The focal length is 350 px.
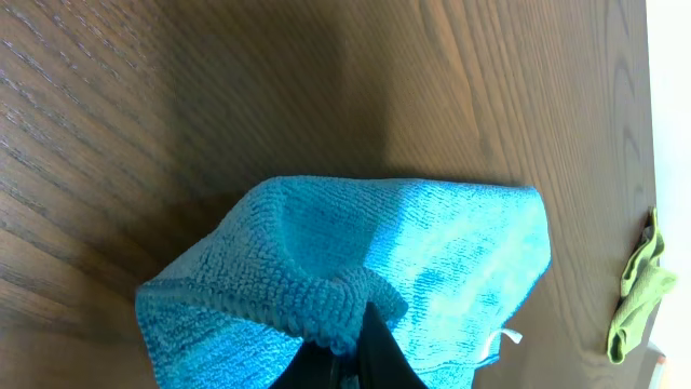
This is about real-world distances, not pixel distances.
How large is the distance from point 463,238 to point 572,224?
235 mm

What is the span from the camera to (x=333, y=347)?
0.224ft

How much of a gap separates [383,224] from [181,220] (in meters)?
0.087

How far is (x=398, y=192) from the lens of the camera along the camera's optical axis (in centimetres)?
17.0

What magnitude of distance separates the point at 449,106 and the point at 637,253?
577 millimetres

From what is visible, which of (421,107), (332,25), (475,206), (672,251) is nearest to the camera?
(332,25)

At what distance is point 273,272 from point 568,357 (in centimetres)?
50.4

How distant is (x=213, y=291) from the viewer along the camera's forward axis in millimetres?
93

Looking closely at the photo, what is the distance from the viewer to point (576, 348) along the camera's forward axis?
1.513ft

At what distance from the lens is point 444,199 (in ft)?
0.624

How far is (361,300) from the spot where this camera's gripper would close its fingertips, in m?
0.014

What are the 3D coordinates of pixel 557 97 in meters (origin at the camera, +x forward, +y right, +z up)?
(0.294, 0.178, 0.083)

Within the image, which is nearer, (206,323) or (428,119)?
(206,323)

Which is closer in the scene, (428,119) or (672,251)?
(428,119)

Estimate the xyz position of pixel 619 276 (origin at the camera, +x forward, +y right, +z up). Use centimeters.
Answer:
(55.0, 43.0, -12.8)

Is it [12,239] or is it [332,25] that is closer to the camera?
[12,239]

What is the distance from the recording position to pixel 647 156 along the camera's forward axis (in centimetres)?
54.0

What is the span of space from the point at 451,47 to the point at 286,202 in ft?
0.437

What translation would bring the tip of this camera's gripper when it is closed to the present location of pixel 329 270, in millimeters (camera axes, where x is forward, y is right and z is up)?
(54, -7, 2)

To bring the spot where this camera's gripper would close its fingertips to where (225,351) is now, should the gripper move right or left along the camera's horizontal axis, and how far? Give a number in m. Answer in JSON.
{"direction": "left", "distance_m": 0.041}

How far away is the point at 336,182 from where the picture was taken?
5.89 inches

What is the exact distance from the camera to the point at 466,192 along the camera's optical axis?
0.670 ft

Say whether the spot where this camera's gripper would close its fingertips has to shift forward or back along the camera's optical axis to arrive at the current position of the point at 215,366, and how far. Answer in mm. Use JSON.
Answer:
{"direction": "forward", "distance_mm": 23}

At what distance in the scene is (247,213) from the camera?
0.365ft

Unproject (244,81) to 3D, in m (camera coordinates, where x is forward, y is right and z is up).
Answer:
(0.125, -0.037, 0.041)

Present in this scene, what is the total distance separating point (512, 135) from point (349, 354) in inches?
9.15

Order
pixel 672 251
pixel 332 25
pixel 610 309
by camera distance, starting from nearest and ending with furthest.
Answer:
pixel 332 25 < pixel 610 309 < pixel 672 251
